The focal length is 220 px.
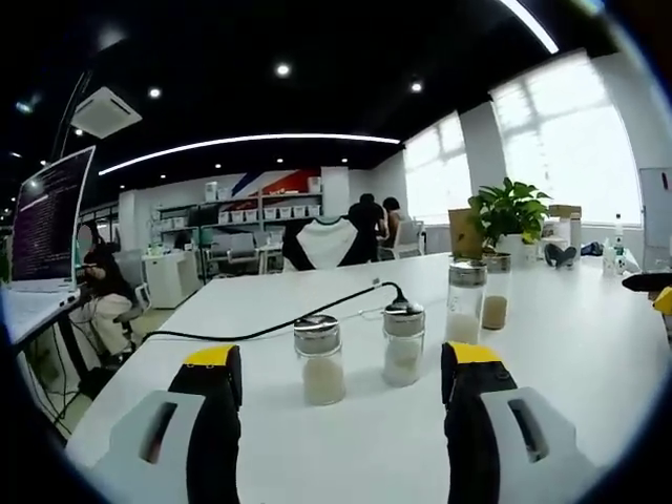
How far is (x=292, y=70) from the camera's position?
2012 mm

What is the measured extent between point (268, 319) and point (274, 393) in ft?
0.771

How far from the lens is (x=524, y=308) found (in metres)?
0.335

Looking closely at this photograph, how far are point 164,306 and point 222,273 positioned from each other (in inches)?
68.57

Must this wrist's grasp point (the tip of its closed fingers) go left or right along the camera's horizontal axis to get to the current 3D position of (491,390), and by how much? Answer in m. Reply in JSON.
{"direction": "right", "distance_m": 0.058}

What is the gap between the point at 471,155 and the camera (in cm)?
245.0

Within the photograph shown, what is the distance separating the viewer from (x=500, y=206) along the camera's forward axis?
71.8cm

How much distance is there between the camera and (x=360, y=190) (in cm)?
520.8

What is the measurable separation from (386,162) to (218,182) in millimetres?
4010

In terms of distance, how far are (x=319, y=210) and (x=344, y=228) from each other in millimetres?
3867

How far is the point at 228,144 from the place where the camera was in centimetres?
370.4

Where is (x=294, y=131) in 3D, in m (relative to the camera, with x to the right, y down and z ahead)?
(-0.917, -2.229, 3.684)

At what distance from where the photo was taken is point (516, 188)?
69.1 centimetres

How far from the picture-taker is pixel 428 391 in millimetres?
191

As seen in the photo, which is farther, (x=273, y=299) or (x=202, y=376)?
(x=273, y=299)

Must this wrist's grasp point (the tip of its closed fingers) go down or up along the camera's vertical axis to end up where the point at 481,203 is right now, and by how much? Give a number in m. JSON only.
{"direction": "up", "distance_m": 0.256}

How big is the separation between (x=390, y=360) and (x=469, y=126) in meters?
3.286

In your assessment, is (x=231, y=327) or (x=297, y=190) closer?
(x=231, y=327)

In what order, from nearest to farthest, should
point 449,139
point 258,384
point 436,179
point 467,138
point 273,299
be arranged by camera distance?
point 258,384
point 273,299
point 467,138
point 449,139
point 436,179

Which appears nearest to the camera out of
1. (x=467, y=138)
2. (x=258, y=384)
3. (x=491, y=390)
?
(x=491, y=390)

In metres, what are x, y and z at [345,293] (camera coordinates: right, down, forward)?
(0.008, 0.119, 0.597)

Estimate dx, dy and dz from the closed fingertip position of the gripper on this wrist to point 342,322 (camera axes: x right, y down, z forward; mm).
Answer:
(2, 87, 279)

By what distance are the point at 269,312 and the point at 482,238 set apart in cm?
84.2

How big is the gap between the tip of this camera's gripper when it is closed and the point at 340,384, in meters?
0.112

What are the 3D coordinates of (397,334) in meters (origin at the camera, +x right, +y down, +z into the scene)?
(0.054, 0.084, 0.204)

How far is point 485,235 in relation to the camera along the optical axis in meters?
0.763

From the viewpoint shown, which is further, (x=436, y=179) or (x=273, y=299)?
(x=436, y=179)
